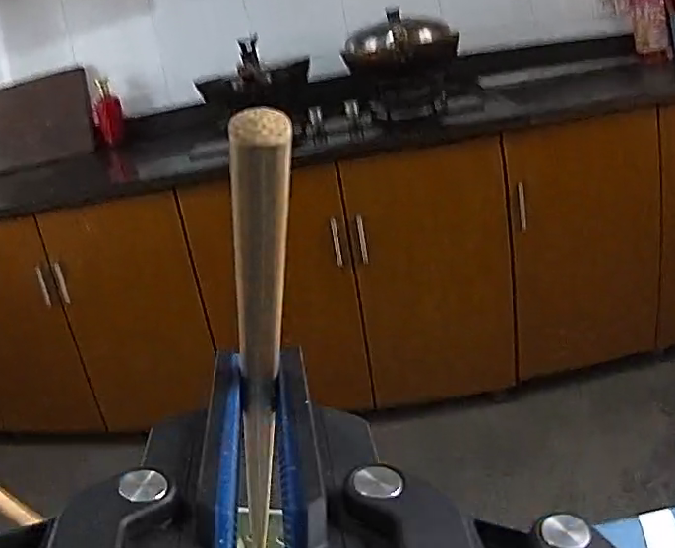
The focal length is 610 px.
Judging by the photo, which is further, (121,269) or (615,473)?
(121,269)

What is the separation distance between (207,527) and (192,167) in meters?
1.379

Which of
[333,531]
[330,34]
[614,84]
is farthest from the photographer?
[330,34]

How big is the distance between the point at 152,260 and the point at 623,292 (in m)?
1.210

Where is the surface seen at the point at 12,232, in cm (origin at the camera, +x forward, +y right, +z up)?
(142.0, -84.2, 9.5)

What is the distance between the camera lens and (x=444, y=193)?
54.30 inches

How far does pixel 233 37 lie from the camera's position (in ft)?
5.857

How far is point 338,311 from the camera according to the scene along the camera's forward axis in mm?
1496

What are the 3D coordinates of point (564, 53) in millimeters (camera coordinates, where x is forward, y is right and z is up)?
(1773, 749, 684)

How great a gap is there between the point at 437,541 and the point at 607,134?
1443 millimetres

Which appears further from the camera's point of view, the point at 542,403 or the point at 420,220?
the point at 542,403

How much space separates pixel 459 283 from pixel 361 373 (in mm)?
343

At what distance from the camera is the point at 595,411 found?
1.490 m

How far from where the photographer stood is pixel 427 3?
1.741 meters

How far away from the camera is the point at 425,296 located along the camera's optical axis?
1.480m

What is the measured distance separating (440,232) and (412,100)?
36.2cm

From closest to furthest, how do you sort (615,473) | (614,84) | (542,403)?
(615,473) → (614,84) → (542,403)

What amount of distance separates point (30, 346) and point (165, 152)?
2.220 feet

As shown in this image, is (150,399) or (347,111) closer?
(347,111)

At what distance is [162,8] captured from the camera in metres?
1.748

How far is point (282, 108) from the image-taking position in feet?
5.141

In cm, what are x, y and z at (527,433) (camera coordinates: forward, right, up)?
(147.6, 49.3, -41.2)

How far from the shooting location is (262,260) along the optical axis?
92 mm
